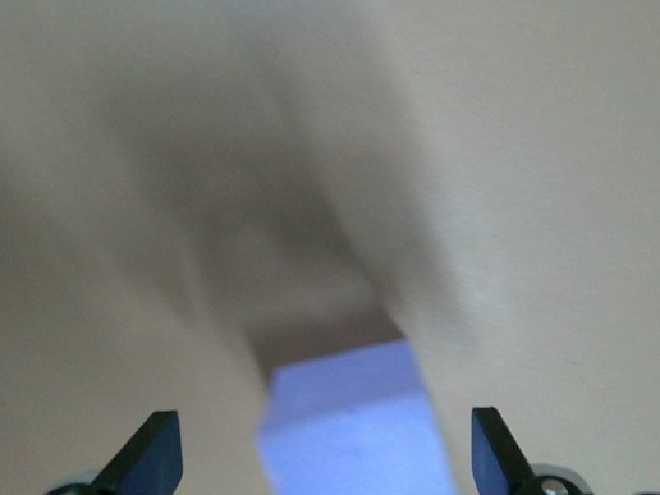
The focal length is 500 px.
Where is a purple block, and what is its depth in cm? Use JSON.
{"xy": [356, 453], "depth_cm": 16.0}
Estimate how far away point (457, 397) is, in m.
0.228
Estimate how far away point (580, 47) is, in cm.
20.9
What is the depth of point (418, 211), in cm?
21.7
